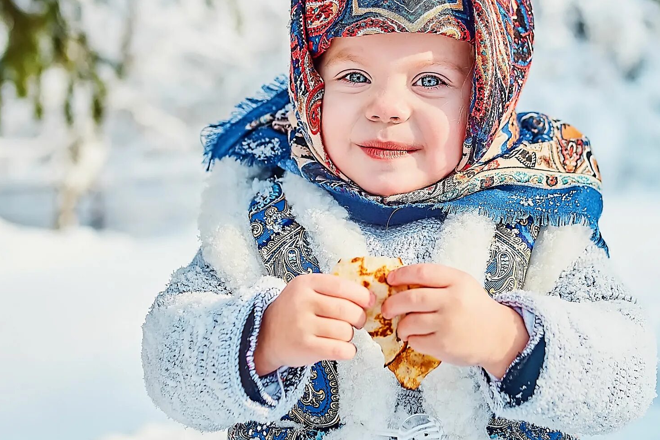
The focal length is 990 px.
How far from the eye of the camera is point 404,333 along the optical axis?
4.55 feet

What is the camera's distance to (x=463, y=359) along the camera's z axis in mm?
1397

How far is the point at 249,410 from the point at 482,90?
1.97ft

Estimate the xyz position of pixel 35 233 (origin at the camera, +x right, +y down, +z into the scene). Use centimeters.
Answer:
(-251, 11, 893)

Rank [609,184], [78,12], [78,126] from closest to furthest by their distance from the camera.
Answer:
[78,12] → [78,126] → [609,184]

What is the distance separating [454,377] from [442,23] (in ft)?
1.82

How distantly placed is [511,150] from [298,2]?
43cm

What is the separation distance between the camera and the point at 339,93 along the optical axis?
1575 mm

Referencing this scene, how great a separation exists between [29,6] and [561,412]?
434 cm

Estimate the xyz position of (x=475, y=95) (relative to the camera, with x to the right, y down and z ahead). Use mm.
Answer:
(231, -197, 1553)

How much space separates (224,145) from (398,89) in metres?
0.36

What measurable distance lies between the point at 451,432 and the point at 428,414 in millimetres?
47

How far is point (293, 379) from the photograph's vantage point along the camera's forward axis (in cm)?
154

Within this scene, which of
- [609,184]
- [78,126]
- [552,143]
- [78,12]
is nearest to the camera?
[552,143]

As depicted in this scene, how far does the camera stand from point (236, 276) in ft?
5.35

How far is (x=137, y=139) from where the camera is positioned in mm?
21574

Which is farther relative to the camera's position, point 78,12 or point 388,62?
point 78,12

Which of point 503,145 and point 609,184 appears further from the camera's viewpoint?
point 609,184

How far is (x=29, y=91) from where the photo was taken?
571 centimetres

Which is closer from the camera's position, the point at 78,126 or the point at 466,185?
the point at 466,185

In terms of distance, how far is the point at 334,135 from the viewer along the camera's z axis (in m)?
1.58

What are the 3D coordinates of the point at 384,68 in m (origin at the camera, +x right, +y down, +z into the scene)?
(0.09, -0.24, 1.55)

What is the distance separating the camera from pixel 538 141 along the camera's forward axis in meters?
1.63
